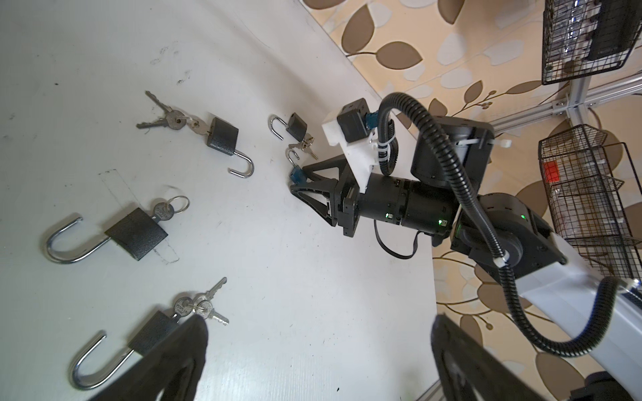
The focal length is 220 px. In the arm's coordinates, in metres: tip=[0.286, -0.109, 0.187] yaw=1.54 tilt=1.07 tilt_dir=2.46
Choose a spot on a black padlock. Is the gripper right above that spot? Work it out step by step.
Black padlock: at (153, 331)
Going straight down, the gripper lands at: (175, 301)
Gap right in the picture: about -0.015 m
Gap up in the picture: about -0.020 m
Picture right, in the arm's axes = (cos(yaw), sin(yaw)) = (cos(1.54), sin(1.54)) = (0.031, 1.000)
Picture up, in the arm's axes = (-sin(yaw), cos(yaw)) = (-1.000, 0.031)
Move = gap right * picture right + gap up * picture up = -0.015 * (0.031, 1.000) + (-0.020) * (-1.000, 0.031) = (0.020, -0.016) m
Target = tip + move = (0.286, -0.109) + (0.020, -0.016) = (0.306, -0.125) m
Distance to move = sqrt(0.020^2 + (-0.016)^2) = 0.026 m
Lined up (within 0.02 m)? 0.026 >= 0.02, so no
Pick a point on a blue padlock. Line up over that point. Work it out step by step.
Blue padlock: at (297, 175)
Going straight down, the gripper lands at: (175, 301)
Gap right in the picture: about 0.128 m
Gap up in the picture: about 0.152 m
Picture right, in the arm's axes = (cos(yaw), sin(yaw)) = (cos(1.54), sin(1.54)) = (0.031, 1.000)
Picture up, in the arm's axes = (-sin(yaw), cos(yaw)) = (-1.000, 0.031)
Move = gap right * picture right + gap up * picture up = 0.128 * (0.031, 1.000) + 0.152 * (-1.000, 0.031) = (-0.148, 0.133) m
Target = tip + move = (0.286, -0.109) + (-0.148, 0.133) = (0.138, 0.024) m
Distance to move = sqrt((-0.148)^2 + 0.133^2) = 0.199 m
Lined up to begin with (within 0.02 m)? 0.199 >= 0.02, so no
